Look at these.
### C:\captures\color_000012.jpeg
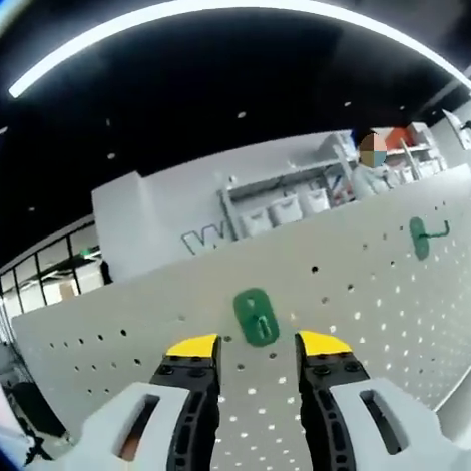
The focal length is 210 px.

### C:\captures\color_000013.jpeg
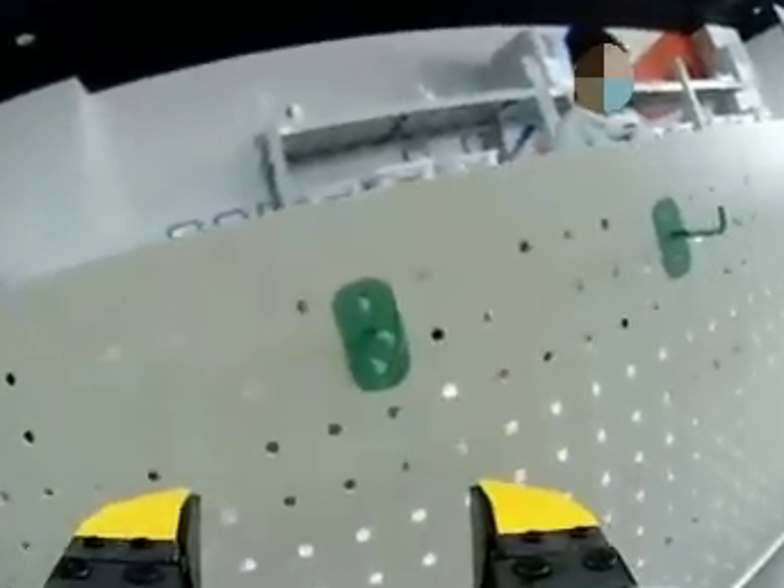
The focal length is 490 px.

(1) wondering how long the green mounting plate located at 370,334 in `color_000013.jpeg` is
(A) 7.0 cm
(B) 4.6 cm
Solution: (B) 4.6 cm
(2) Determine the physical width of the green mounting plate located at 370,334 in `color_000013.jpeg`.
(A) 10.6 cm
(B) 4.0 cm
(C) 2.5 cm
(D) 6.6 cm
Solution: (C) 2.5 cm
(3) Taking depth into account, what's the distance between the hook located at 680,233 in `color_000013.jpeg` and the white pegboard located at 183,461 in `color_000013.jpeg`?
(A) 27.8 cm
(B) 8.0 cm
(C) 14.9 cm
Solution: (A) 27.8 cm
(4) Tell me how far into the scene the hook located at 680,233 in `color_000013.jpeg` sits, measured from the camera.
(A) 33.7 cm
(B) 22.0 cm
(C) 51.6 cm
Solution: (B) 22.0 cm
